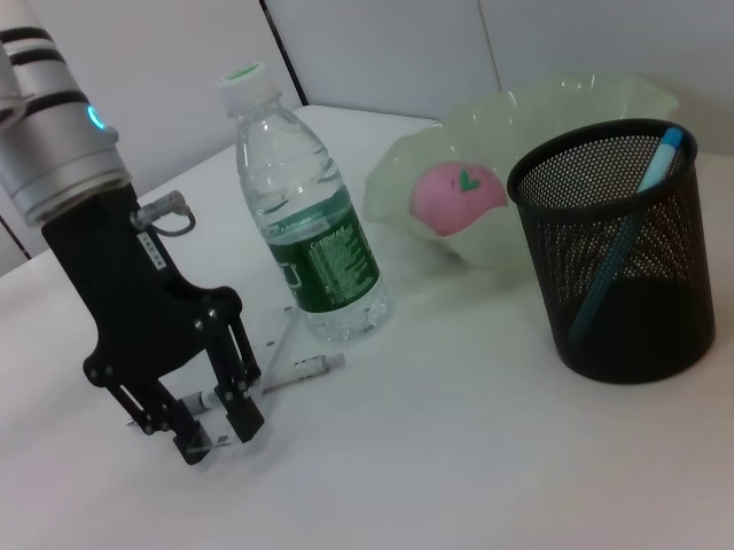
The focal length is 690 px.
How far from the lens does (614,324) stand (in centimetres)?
33.0

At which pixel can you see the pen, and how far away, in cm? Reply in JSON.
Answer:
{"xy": [301, 368], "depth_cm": 43.6}

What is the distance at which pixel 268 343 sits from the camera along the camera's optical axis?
0.491m

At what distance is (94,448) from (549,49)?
449 millimetres

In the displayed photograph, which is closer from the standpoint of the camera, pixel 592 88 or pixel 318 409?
pixel 318 409

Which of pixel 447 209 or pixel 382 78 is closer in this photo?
pixel 447 209

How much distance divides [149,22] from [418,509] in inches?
28.36

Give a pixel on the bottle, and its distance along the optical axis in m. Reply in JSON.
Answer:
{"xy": [310, 229], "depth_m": 0.409}

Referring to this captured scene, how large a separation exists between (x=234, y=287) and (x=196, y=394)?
0.149 m

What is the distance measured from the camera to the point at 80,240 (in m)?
0.336

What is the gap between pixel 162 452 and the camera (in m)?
0.430

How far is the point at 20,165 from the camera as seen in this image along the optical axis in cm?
31.7

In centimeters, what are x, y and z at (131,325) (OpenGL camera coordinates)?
(-12.1, -2.5, -34.7)

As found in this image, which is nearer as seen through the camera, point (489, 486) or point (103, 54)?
point (489, 486)

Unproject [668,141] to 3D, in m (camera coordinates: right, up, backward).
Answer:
(0.129, 0.060, -0.309)

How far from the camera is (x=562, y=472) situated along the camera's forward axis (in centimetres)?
31.6

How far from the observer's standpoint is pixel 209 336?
349mm

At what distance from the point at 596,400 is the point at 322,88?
67.4 cm

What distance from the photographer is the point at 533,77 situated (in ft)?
1.947
